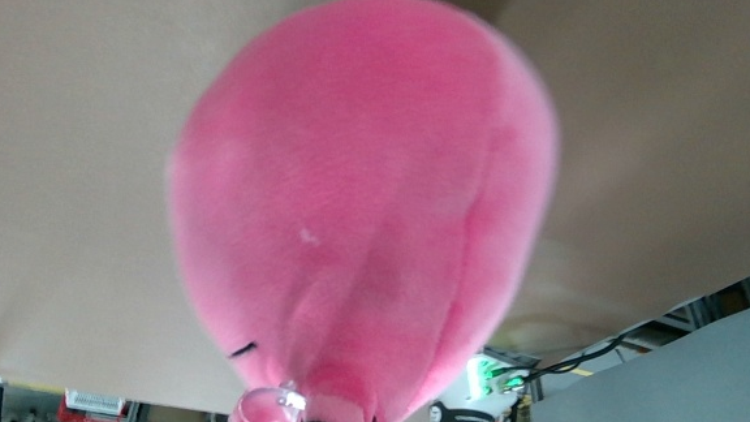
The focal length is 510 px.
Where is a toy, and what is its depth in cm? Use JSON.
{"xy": [361, 205], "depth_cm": 13.2}
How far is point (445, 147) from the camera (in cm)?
13.9
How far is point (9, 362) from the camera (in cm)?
120.0
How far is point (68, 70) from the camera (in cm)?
49.9
